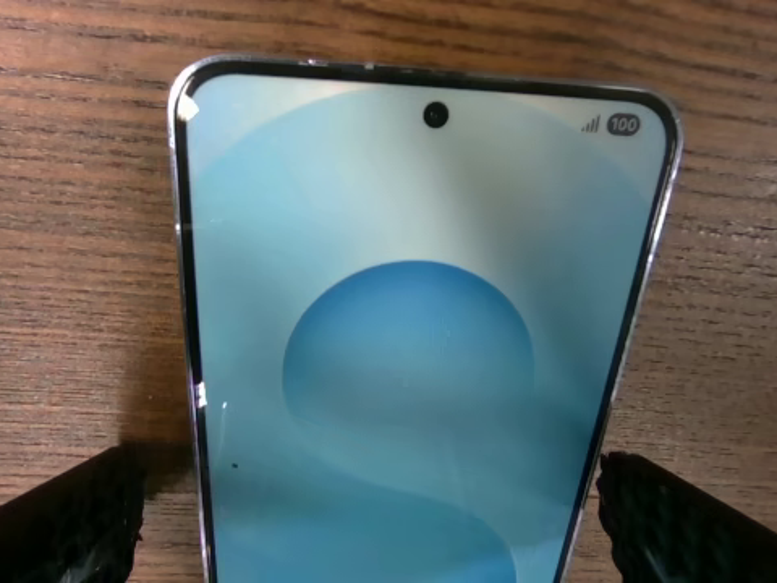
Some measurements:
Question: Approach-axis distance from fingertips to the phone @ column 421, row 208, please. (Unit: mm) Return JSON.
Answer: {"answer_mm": 7}

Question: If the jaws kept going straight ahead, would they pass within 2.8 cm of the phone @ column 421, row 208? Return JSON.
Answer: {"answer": false}

